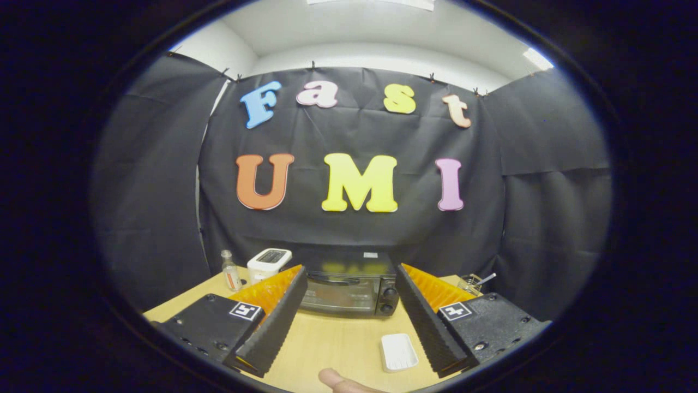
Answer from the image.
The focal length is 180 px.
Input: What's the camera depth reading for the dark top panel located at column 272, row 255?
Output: It's 23.2 inches away.
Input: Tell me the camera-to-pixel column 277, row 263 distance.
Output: That's 20.4 inches.
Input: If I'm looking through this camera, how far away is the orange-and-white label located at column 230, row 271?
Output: Close to 17.5 inches.
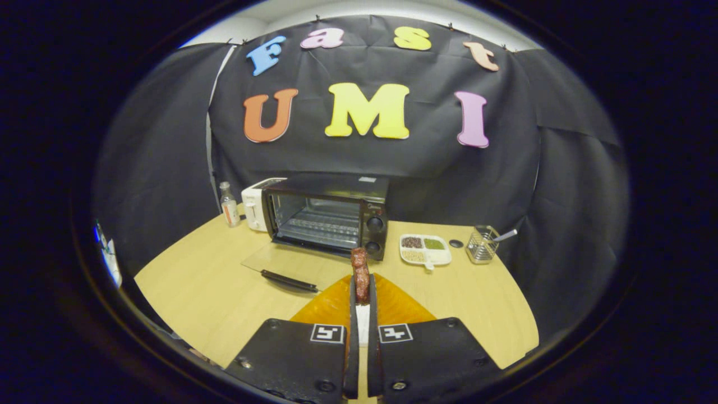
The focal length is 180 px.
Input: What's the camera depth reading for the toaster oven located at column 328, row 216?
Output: It's 24.6 inches away.
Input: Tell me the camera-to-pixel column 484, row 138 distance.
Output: That's 24.4 inches.
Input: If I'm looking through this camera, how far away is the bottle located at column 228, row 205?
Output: Close to 20.5 inches.
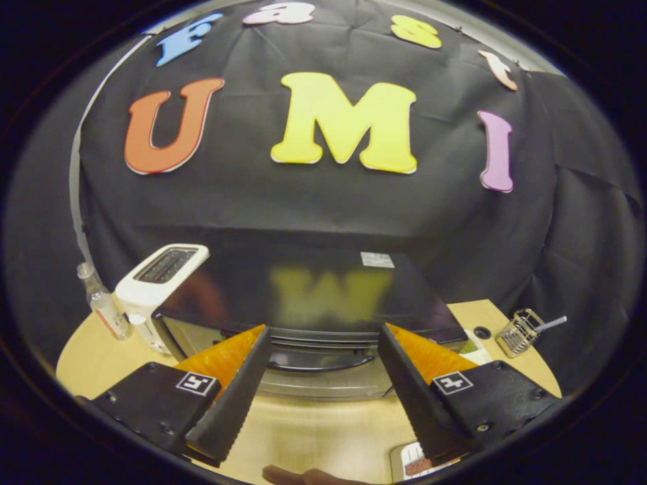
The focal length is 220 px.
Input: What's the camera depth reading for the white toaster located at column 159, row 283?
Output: It's 9.9 inches away.
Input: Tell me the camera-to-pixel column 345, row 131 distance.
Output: That's 17.1 inches.
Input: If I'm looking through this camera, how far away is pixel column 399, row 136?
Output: Close to 17.4 inches.
